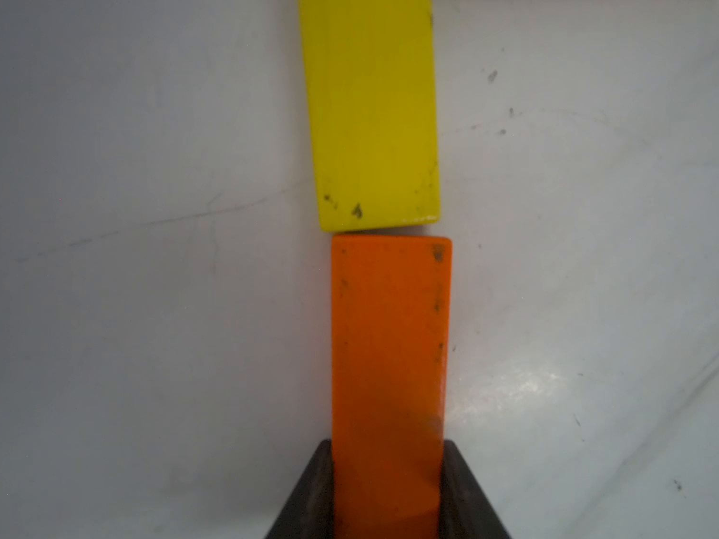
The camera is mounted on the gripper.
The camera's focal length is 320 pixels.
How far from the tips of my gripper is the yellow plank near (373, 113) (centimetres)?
8.8 centimetres
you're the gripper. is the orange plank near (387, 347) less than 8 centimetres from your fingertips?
yes
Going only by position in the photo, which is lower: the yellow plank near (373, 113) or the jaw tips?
the jaw tips
